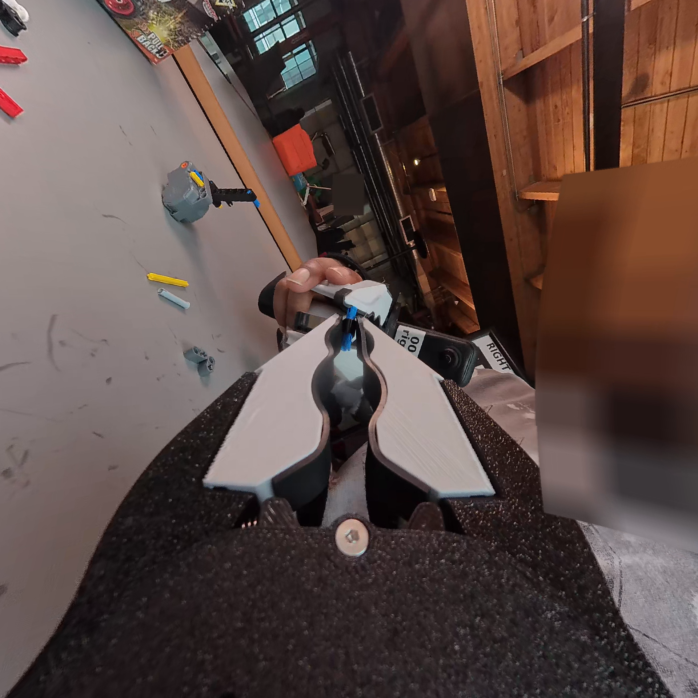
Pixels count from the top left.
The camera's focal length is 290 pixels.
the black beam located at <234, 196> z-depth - 1 foot.
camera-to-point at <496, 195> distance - 12 feet.
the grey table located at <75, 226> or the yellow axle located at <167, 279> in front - The grey table.
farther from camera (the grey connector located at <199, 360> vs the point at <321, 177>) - The point at <321, 177>.
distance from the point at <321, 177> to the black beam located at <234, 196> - 18 feet.
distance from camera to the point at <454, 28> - 10 feet.
